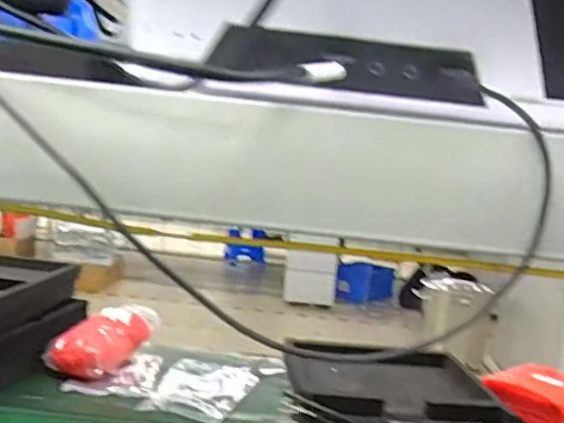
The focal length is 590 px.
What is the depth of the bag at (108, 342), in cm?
112.5
